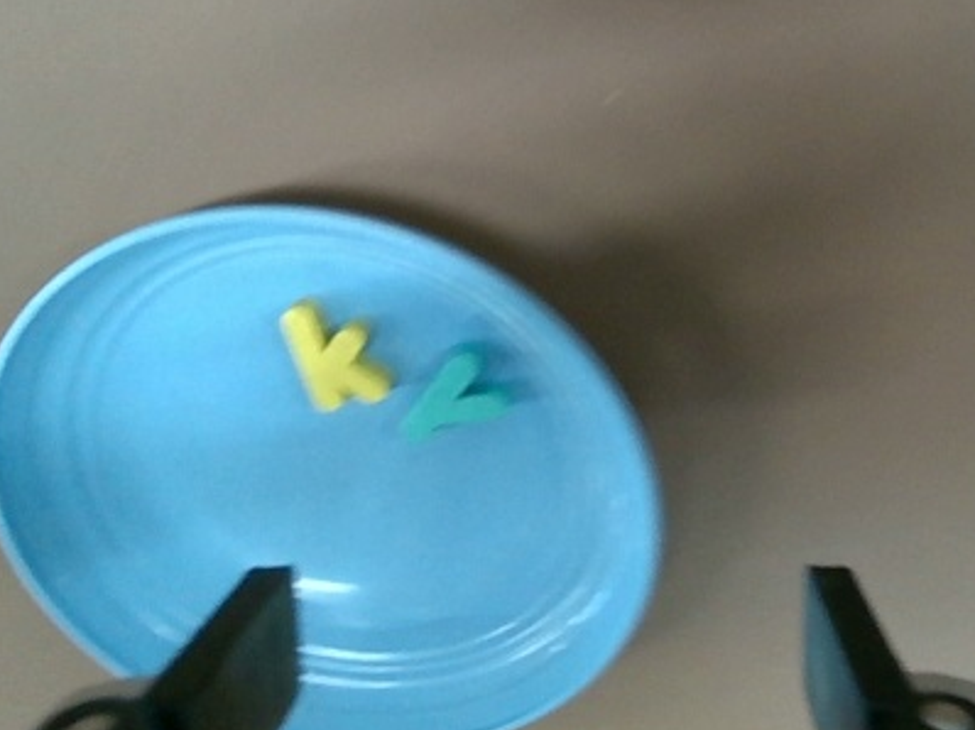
What distance is the blue plate located at (138, 474) from the robot's fingertips (centimeters)? Roughly is fine. Reply in plain English.
Answer:
The distance from the fingertips to the blue plate located at (138, 474) is 19 centimeters.
